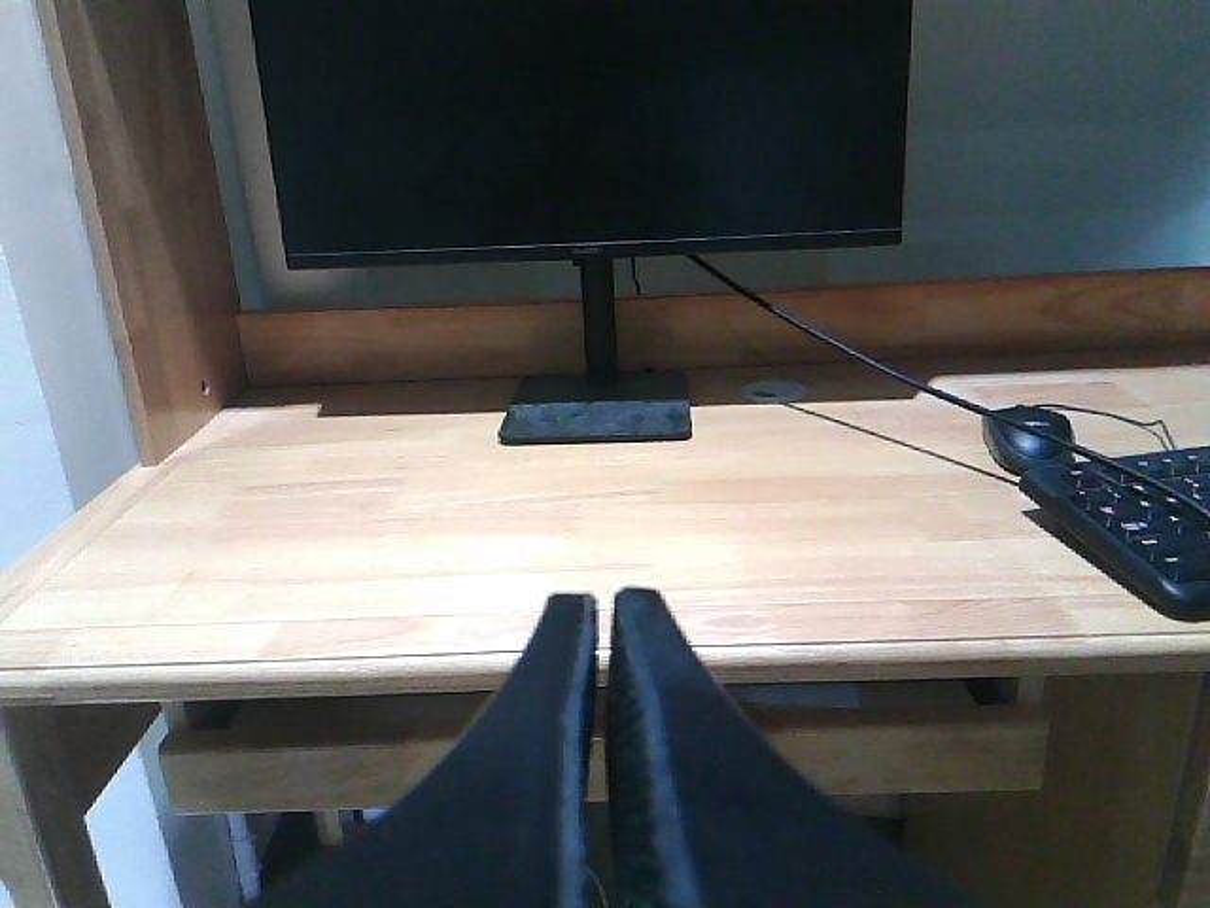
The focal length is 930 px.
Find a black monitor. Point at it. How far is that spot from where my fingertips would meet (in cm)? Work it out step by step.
Where the fingertips would meet: at (606, 655), depth ≈ 12.0 cm
Black monitor: at (577, 123), depth ≈ 77.7 cm
Ahead = object depth - fingertip depth = 77.7 - 12.0 = 65.7 cm
Right of the fingertips ≈ -2.4 cm
Down from the fingertips ≈ -27.8 cm
Distance = √(ahead² + right² + down²) = √(65.7² + (-2.4)² + (-27.8)²) = 71.4 cm
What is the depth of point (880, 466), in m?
0.743
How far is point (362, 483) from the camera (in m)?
0.755
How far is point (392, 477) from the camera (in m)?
0.764
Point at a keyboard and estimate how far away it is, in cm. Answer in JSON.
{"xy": [1133, 523], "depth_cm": 57.5}
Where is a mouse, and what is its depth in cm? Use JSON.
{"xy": [1027, 436], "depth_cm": 71.7}
